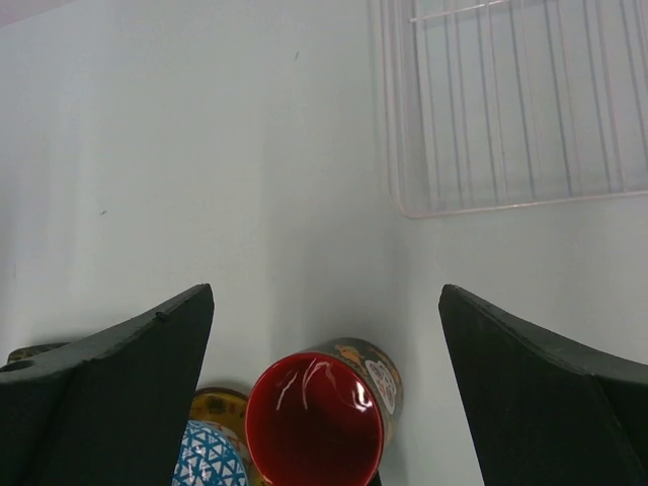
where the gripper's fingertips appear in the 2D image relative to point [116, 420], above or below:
above
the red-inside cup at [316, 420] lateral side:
left
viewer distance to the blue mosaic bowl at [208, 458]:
13 inches
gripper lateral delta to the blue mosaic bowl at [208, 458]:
left 4 inches
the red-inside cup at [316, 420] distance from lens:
14 inches
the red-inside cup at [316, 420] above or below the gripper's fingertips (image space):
below
